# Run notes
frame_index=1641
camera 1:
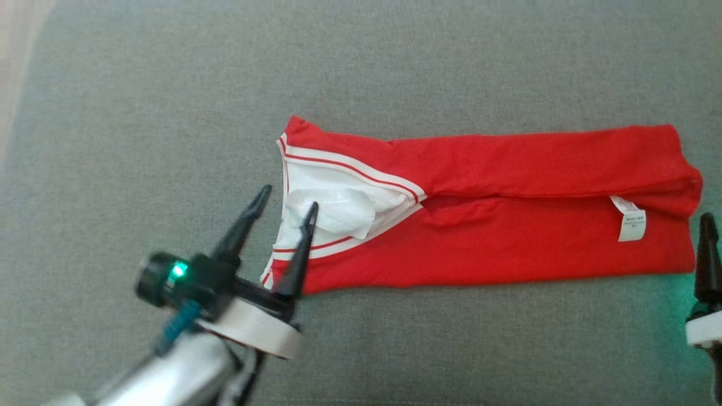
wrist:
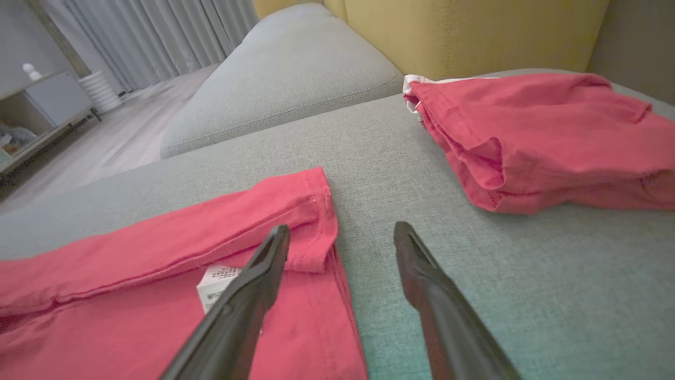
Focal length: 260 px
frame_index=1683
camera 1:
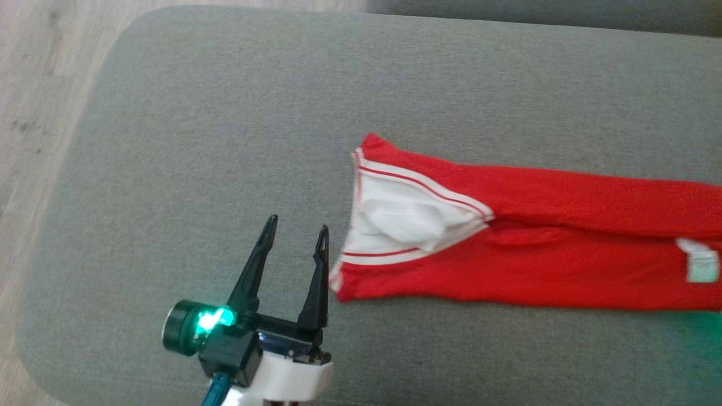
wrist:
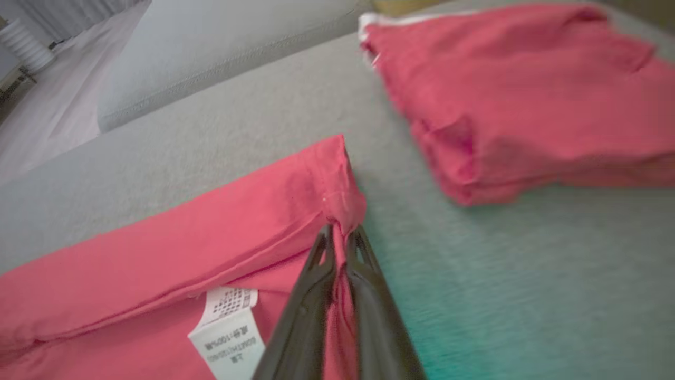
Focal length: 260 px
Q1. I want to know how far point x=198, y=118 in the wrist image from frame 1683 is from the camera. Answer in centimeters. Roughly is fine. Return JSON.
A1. {"value_cm": 25}

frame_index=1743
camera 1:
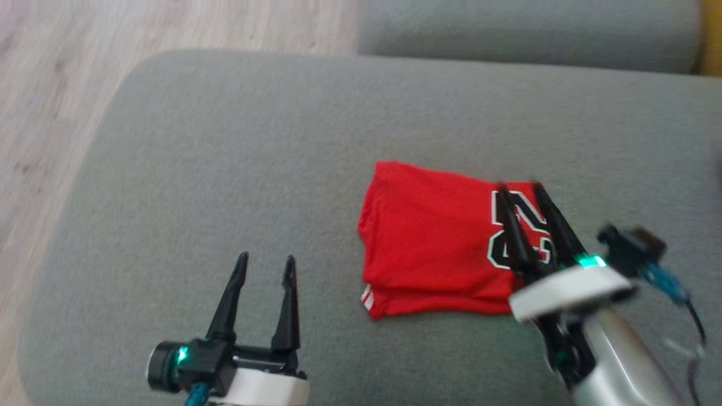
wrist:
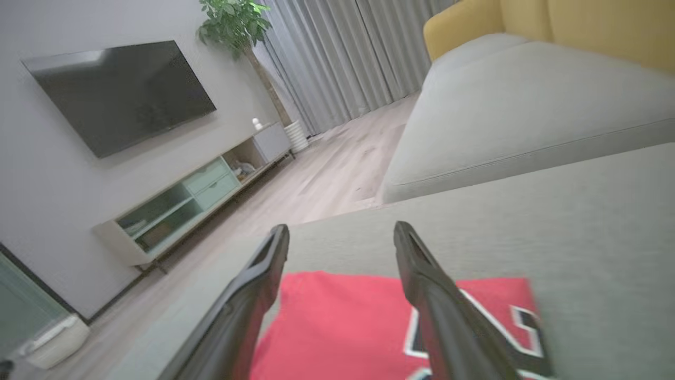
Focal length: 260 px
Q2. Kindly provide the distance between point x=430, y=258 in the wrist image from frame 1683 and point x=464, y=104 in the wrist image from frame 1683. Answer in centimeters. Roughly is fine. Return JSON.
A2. {"value_cm": 7}

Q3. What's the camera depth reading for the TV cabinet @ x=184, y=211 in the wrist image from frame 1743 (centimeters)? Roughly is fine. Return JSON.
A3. {"value_cm": 206}

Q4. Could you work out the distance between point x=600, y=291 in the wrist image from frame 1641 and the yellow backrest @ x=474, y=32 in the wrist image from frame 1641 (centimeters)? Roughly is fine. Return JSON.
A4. {"value_cm": 44}

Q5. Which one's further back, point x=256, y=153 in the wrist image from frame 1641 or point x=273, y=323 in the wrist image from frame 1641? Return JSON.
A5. {"value": "point x=256, y=153 in the wrist image from frame 1641"}

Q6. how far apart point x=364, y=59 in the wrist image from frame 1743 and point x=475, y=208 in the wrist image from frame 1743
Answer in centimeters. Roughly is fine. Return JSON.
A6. {"value_cm": 363}

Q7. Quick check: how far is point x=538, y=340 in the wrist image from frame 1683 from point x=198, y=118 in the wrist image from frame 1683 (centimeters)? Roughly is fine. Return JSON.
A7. {"value_cm": 30}

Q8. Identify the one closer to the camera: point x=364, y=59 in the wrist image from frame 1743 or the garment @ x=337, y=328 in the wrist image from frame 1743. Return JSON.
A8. {"value": "garment @ x=337, y=328 in the wrist image from frame 1743"}

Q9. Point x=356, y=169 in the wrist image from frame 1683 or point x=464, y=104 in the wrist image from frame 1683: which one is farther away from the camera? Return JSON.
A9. {"value": "point x=356, y=169 in the wrist image from frame 1683"}

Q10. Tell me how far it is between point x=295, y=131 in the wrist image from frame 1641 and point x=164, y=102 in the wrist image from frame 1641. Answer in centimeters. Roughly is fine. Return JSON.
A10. {"value_cm": 263}

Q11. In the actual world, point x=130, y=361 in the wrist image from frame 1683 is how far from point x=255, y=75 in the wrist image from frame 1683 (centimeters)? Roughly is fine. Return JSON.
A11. {"value_cm": 28}

